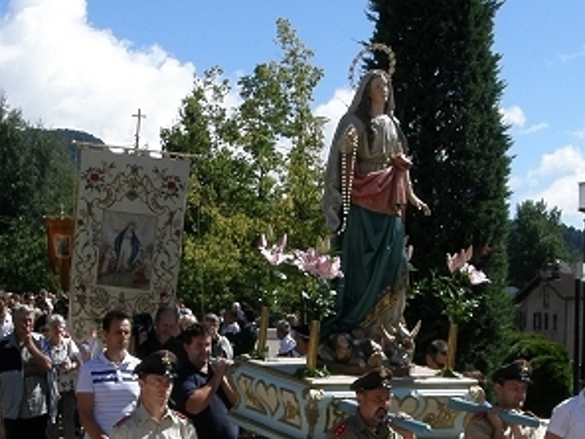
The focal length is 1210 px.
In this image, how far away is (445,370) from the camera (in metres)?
10.6

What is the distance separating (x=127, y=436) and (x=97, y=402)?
1.74 meters

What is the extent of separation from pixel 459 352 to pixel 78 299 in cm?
981

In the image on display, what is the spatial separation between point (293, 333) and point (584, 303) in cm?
1031

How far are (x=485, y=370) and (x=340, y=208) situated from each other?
11707 millimetres

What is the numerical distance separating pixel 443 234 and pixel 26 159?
128 ft

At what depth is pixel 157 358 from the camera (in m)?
6.64

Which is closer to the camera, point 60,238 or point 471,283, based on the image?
point 471,283

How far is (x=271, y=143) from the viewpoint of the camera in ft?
108

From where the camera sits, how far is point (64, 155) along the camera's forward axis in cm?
6402

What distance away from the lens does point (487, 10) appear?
23205 mm

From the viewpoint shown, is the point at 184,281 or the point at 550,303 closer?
the point at 184,281

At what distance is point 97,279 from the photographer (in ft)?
43.8

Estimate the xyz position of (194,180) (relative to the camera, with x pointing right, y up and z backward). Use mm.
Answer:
(-2772, 1087, -34219)

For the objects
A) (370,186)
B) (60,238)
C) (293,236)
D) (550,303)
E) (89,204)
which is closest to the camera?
(370,186)

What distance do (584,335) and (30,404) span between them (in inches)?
550

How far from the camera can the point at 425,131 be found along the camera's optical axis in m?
22.8

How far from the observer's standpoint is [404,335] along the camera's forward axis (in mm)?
10605

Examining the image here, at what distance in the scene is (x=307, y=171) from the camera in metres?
31.9

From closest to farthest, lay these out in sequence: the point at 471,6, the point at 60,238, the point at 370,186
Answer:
the point at 370,186 < the point at 60,238 < the point at 471,6

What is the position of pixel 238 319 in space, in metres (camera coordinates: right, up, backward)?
(-0.84, -1.55, -18.63)

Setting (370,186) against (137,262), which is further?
(137,262)

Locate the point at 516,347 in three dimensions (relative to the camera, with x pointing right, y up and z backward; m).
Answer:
(4.27, -2.43, -22.99)
